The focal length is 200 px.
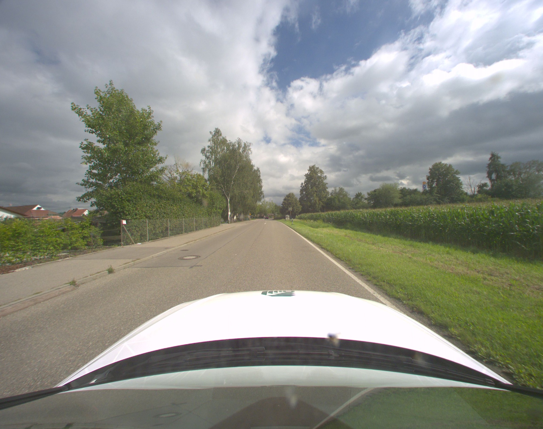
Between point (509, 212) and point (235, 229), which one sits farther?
point (235, 229)

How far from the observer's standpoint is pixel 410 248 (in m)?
8.36

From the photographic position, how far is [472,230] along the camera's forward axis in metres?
8.93

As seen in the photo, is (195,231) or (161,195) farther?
(195,231)

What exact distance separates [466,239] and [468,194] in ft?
311

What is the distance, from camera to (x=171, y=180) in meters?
19.7

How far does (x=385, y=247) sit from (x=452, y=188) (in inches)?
3633

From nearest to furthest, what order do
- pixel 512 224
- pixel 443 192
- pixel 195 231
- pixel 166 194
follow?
pixel 512 224, pixel 166 194, pixel 195 231, pixel 443 192

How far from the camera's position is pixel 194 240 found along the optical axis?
11.6 meters

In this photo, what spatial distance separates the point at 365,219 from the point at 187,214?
16076 millimetres

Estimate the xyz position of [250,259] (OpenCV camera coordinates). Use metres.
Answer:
(-0.86, 1.56, 6.94)

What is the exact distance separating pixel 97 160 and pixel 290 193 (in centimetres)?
6984

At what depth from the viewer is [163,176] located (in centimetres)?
1398

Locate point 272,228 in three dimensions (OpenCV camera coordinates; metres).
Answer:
(-0.31, 1.66, 22.46)

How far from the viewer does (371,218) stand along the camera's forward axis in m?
18.3

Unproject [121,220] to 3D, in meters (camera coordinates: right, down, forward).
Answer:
(-7.65, 0.35, 10.11)

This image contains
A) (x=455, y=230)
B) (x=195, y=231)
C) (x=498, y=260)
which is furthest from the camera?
(x=195, y=231)

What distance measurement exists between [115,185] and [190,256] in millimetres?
8849

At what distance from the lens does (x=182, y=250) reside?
9088 mm

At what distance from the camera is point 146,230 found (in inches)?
461

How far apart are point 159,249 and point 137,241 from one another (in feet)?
10.4

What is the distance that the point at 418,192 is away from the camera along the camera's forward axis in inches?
3083

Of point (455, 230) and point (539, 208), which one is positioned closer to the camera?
point (539, 208)
